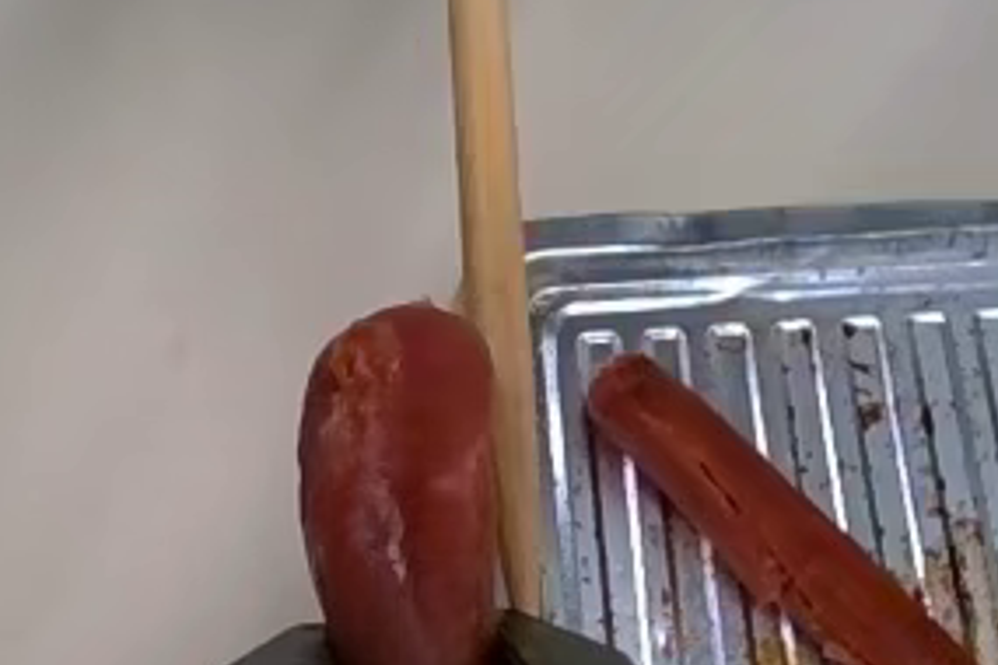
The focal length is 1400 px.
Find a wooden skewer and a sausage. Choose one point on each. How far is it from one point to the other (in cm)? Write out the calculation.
Wooden skewer: at (491, 250), depth ≈ 11.3 cm
Sausage: at (789, 554), depth ≈ 23.7 cm
Offset in the image plane ≈ 6.9 cm
Depth offset = 23.7 - 11.3 = 12.4 cm
Distance = √(offset in the image plane² + depth offset²) = √(6.9² + 12.4²) = 14.2 cm
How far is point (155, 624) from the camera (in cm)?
26.9
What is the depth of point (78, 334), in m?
0.291
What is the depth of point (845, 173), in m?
0.282
